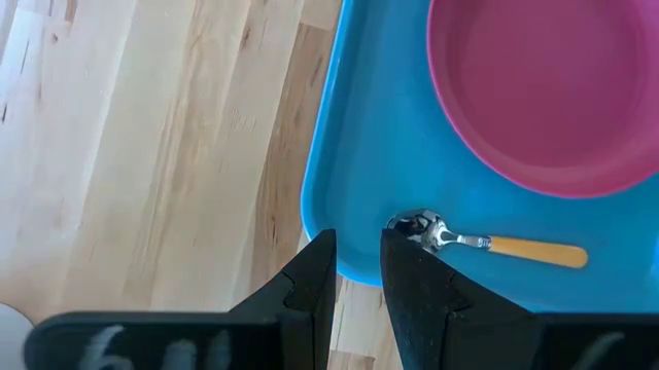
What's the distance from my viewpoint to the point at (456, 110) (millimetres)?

276

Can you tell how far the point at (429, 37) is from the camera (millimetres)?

261

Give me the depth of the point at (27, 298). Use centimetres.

26.6

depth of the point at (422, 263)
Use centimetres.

8.0

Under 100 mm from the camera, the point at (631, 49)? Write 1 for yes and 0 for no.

0

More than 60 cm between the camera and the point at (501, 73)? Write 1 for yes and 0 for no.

0

